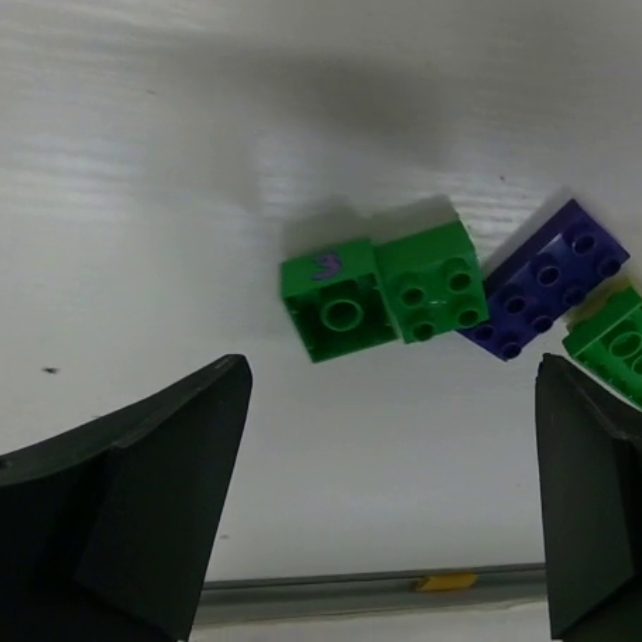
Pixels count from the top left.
**Question:** The metal rail at (367, 593) stays where it is. Does the purple lego at (543, 278) need to be moved left or right to reach it?
**Answer:** left

**Question:** quick one: in the image, would the purple lego at (543, 278) go down or up to get to the metal rail at (367, 593)?
**Answer:** down

**Question:** gripper goes 2 cm forward, fingertips short of the purple lego at (543, 278)? Yes or no?
**Answer:** yes

